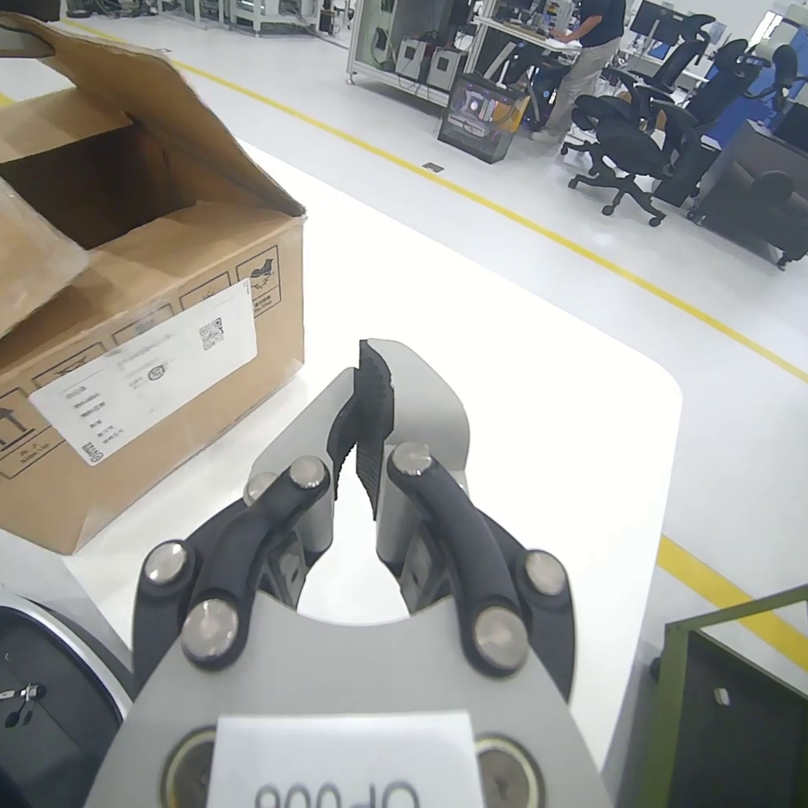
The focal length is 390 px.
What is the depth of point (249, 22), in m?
4.061
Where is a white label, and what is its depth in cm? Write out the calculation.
Location: (109, 401)
Edge pixels: (58, 431), (254, 325)
Span in pixels = √((254 − 58)² + (431 − 325)²) = 223 px
Real span ≈ 13.3 cm
Distance = focal length × real span / span in pixels = 390 × 13.3 / 223 = 23.3 cm
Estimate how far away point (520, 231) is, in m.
2.066
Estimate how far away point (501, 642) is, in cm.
5.4
